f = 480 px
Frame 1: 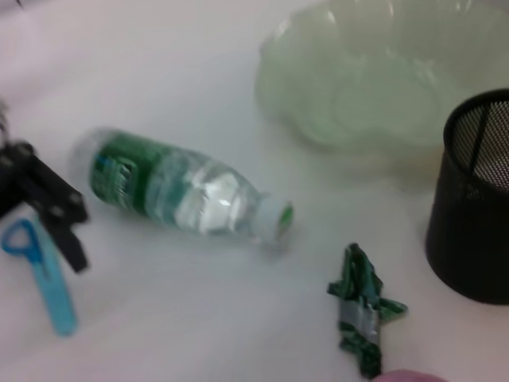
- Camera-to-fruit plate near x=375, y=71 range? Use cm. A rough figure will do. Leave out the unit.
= 46
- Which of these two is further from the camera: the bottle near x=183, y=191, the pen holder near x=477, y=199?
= bottle
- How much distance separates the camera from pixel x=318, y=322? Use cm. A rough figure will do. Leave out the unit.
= 31
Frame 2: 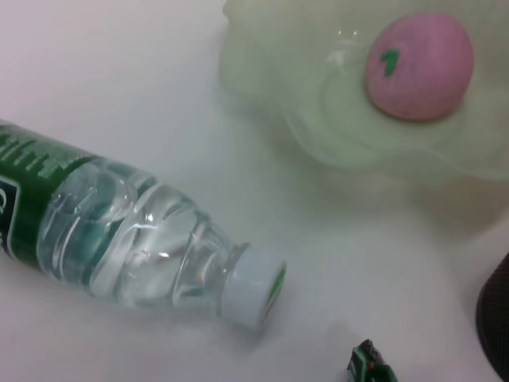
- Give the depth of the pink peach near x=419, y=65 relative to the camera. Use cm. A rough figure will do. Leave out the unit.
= 28
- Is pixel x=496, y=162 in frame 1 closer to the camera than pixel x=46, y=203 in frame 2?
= No.
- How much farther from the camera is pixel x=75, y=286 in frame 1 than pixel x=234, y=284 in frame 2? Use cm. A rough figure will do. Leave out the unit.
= 16
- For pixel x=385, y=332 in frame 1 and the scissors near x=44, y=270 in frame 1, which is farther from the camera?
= scissors near x=44, y=270 in frame 1
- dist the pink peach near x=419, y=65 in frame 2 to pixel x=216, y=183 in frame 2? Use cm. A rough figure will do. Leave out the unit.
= 13
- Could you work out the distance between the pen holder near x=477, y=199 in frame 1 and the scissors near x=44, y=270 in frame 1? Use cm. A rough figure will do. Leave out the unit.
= 30
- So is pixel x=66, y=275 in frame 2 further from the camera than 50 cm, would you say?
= No.
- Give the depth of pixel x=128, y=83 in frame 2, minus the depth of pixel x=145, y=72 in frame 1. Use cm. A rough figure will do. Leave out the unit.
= -19
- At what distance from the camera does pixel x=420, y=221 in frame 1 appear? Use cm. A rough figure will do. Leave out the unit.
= 35
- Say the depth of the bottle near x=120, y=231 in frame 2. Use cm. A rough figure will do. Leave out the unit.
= 20
